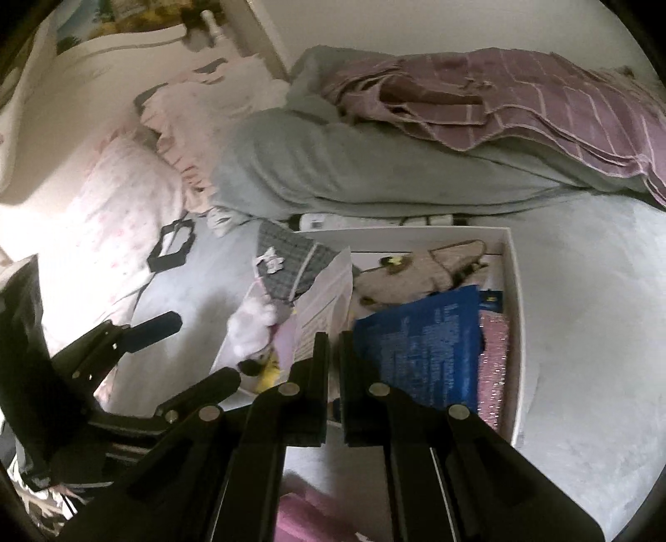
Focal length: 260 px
At which pixel can you see the blue packet, and how far away, in cm?
Answer: (424,346), 16 cm
Depth to point (171,408), please. In cm, please. A rough figure will do.
Answer: 10 cm
How far does the camera sit from point (347,160)? In cm, please. A rough figure will do.
Answer: 29 cm
